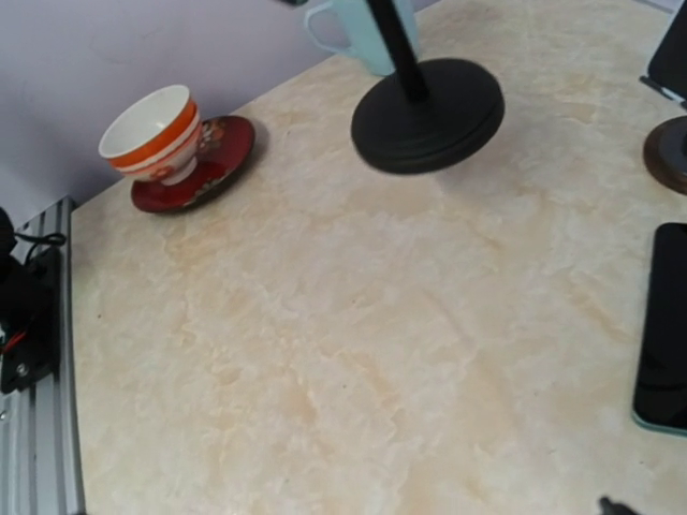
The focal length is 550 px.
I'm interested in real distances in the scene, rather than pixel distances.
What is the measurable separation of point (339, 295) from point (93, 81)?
458mm

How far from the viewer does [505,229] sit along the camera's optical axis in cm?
39.8

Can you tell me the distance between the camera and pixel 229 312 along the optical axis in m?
0.444

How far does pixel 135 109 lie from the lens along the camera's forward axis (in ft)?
1.966

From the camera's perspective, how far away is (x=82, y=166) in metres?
0.697

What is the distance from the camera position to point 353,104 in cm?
59.0

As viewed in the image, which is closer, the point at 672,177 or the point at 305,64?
the point at 672,177

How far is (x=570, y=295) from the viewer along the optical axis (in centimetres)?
34.1

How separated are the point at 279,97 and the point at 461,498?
0.526 metres

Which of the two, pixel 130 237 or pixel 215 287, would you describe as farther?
pixel 130 237

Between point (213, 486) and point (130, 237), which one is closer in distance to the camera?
point (213, 486)

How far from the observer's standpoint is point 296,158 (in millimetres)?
558

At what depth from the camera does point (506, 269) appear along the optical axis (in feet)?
1.226

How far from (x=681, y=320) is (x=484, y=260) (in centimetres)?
14.0

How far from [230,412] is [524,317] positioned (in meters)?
0.212

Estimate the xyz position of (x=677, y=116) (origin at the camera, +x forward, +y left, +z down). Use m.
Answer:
(0.408, -0.285, -0.119)

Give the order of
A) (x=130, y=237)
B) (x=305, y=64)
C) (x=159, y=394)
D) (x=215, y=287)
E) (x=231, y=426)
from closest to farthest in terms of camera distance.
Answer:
(x=231, y=426) < (x=159, y=394) < (x=215, y=287) < (x=130, y=237) < (x=305, y=64)

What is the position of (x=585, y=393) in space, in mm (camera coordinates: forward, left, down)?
(295, -143, 78)

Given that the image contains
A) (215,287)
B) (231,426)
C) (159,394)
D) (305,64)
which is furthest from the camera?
(305,64)

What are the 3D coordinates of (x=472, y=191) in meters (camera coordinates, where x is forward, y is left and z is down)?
(0.436, -0.109, -0.054)

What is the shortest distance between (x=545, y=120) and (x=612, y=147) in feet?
0.229

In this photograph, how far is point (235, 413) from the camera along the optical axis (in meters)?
0.374

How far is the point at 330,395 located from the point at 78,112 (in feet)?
1.717
